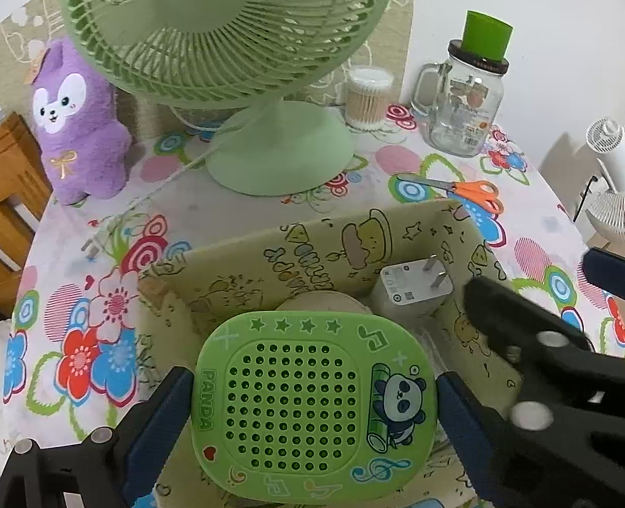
**What is the distance between the camera and the surface at (x=119, y=108), in millimetres? Answer in JSON.**
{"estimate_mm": 335}

**Depth of the surface at (x=529, y=243) from the viewer, in millimetres? Answer in JSON.**
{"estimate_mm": 282}

**Give me the range from the camera to the surface at (x=444, y=484). [millimetres] Answer in JSON.**
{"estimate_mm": 97}

**Which has the larger depth value, the surface at (x=308, y=318) or the surface at (x=363, y=109)? Answer in JSON.**
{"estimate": "surface at (x=363, y=109)"}

**Work out how far the surface at (x=139, y=195) is from the camera's viewpoint. [millimetres] Answer in JSON.**
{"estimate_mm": 324}

**Camera-to-surface at (x=320, y=411) range, in millimetres? Answer in JSON.**
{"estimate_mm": 98}

**Roughly how far is the surface at (x=119, y=108) from the surface at (x=444, y=484) in the actual scene, in millimetres? Answer in JSON.**
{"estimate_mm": 498}

